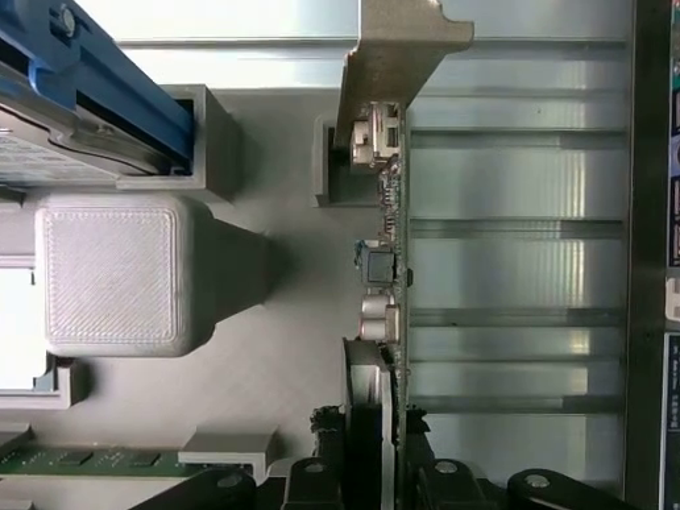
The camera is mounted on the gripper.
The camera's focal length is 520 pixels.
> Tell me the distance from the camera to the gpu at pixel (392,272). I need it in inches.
5.6
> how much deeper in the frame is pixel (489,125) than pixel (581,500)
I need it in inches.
5.4
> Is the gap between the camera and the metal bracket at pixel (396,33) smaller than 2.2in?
nope
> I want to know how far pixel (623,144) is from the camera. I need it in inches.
8.8
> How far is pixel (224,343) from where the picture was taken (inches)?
9.0
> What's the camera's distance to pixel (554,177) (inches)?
9.0
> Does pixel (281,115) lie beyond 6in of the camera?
yep
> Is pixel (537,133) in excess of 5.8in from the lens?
yep
